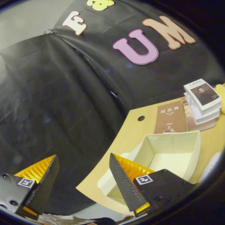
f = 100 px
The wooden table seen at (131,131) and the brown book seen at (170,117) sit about 0.285m from each other.
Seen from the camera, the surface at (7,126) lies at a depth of 0.373m.
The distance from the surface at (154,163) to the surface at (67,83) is 0.841m.
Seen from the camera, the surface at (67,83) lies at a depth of 0.747m.
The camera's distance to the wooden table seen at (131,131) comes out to 0.676m.
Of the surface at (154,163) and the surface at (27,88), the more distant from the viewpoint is the surface at (27,88).
